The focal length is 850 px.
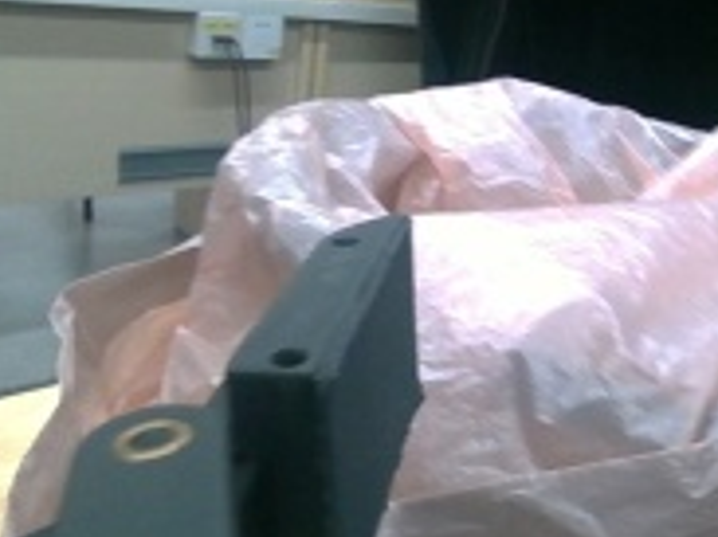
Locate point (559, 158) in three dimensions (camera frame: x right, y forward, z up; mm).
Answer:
(64, 266, 35)

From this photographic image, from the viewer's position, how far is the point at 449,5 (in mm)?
1611

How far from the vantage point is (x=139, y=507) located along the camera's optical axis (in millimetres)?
67

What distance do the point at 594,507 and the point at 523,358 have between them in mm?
35

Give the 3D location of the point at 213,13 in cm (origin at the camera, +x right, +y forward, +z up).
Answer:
(-25.7, 163.6, 46.9)

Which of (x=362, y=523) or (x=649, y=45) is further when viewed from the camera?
(x=649, y=45)

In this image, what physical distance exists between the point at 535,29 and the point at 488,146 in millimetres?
1461

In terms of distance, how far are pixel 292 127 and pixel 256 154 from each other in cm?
1.6

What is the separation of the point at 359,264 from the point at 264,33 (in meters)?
1.671

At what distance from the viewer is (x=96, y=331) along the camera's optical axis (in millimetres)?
252

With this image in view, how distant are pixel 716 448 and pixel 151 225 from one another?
7.687ft

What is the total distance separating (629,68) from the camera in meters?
1.516

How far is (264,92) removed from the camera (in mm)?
1768

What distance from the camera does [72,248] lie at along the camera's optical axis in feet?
7.293

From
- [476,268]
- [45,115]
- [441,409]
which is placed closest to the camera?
[441,409]

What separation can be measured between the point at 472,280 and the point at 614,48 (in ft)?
4.898

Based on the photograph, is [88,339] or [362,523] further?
[88,339]

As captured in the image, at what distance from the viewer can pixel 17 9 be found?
148.6 cm

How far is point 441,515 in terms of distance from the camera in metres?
0.134

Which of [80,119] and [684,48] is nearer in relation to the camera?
[684,48]

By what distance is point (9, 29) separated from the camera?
1.492 meters

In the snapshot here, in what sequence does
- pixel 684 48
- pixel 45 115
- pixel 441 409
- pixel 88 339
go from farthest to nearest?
pixel 45 115 > pixel 684 48 > pixel 88 339 > pixel 441 409

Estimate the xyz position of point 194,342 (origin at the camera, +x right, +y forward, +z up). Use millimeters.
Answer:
(-37, 216, -17)
